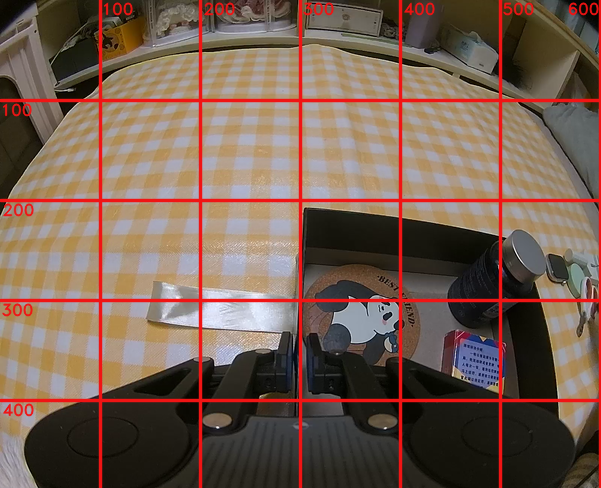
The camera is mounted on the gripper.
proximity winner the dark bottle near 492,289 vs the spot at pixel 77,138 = dark bottle near 492,289
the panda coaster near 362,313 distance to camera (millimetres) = 206
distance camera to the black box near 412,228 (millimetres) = 191
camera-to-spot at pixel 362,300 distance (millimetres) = 212
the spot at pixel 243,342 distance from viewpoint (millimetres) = 202
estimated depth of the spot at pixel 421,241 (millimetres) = 201
